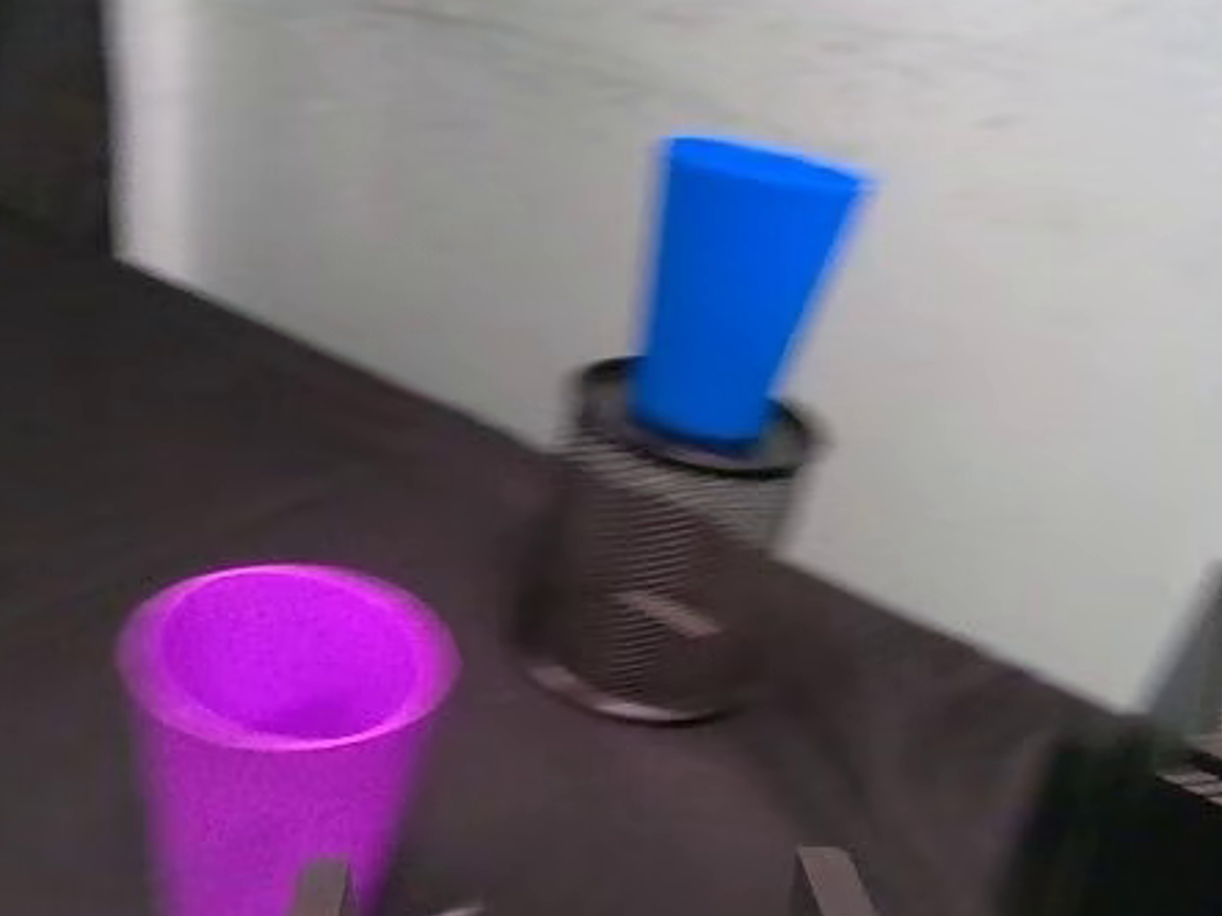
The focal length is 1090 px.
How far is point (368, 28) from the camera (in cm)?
88.2
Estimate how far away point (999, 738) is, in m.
0.390
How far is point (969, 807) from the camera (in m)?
0.353
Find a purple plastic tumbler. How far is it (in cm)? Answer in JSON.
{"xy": [279, 765], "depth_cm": 20.7}
